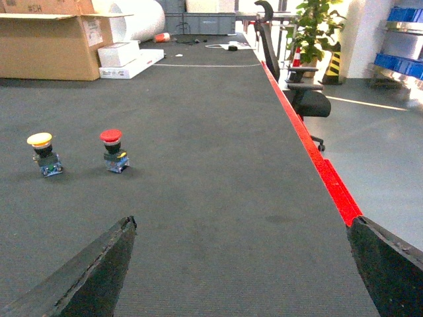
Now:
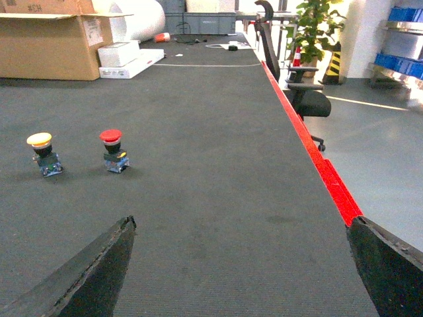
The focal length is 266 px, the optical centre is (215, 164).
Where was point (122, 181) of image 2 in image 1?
[122, 181]
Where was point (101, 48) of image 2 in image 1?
[101, 48]
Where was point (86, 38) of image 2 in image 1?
[86, 38]
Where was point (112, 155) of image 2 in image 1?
[112, 155]
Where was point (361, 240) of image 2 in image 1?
on the gripper
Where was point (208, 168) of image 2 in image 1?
[208, 168]
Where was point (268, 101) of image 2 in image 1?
[268, 101]
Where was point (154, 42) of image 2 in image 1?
[154, 42]
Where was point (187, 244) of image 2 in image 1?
[187, 244]
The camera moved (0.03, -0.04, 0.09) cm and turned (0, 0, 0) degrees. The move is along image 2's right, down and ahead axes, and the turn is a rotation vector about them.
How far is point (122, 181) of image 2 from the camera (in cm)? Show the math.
Match in image 1: (122, 181)
Lens distortion: small
Corrected for the turn = (122, 181) rotated by (0, 0, 0) degrees = (122, 181)
Shift in x = 122 - 122 = 0 px, too small to triangulate
Depth ~ 49.9 cm
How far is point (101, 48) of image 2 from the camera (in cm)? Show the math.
Match in image 1: (101, 48)
Lens distortion: small
Corrected for the turn = (101, 48) rotated by (0, 0, 0) degrees = (101, 48)
Shift in x = 101 - 101 = 0 px, too small to triangulate
Depth ~ 112.8 cm
